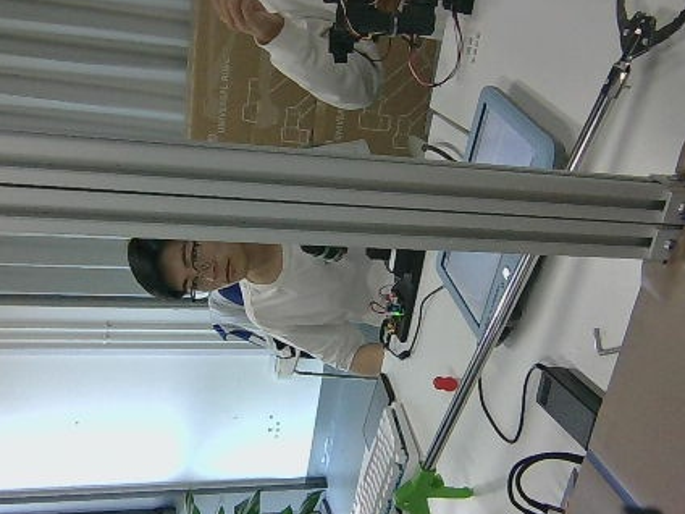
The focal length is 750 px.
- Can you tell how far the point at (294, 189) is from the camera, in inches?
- about 19.4 in
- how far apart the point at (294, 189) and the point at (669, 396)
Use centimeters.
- about 34.9 cm
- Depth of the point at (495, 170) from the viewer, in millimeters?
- about 536 mm
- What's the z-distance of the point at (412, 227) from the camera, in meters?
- about 0.529 m
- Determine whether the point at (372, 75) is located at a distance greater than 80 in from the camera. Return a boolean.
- false
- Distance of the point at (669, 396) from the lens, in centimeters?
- about 60.4 cm
